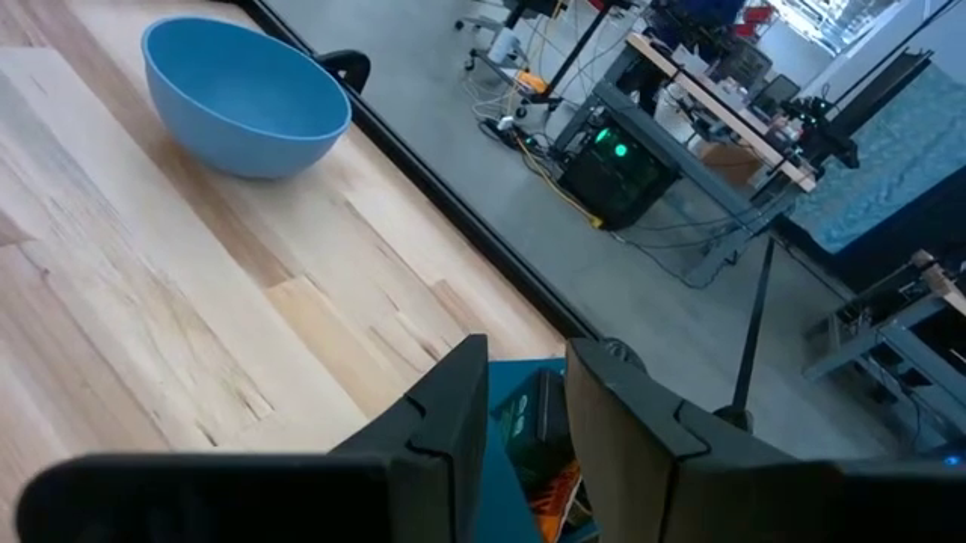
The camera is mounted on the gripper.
left/right shift for the blue bowl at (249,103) (cm; positive means right) = -22.4
approach-axis distance from the fingertips to the blue bowl (cm) = 37.5
